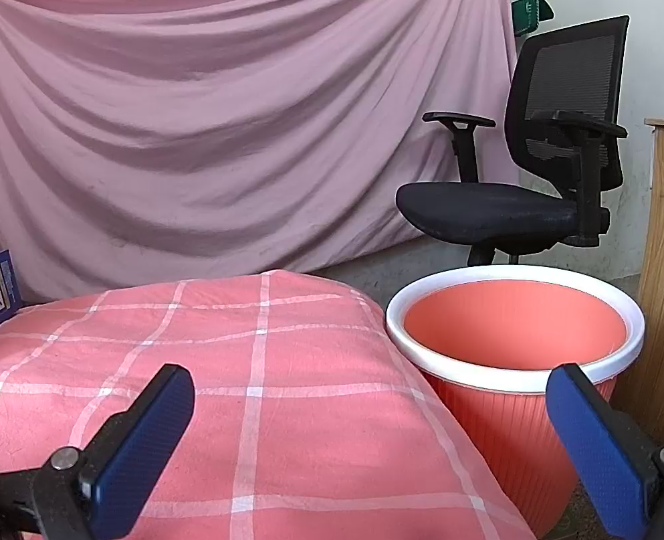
The distance between the lens and point (x=509, y=519) is 149 millimeters.
The camera sees point (x=338, y=365) at a depth of 275 millimeters.
Of the pair point (x=558, y=376) and point (x=256, y=197), the one farther out is point (x=256, y=197).
Weighing point (x=332, y=92) against point (x=155, y=352) for camera distance, the nearer is point (x=155, y=352).
The estimated depth of point (x=567, y=257) from the camera is 1476 millimeters.
